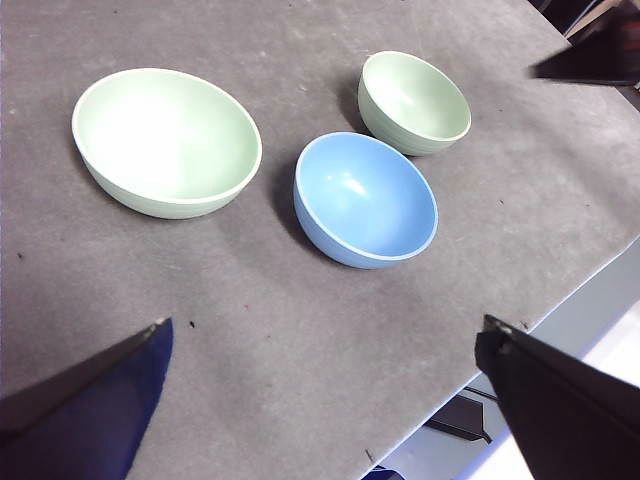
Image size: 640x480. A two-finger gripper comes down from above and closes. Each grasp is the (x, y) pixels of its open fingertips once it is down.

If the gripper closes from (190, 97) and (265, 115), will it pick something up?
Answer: No

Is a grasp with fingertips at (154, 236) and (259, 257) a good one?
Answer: No

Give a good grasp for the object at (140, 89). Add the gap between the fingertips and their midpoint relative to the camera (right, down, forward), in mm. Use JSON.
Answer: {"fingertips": [[177, 159], [269, 185]], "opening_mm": 78, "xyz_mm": [-87, -58, 385]}

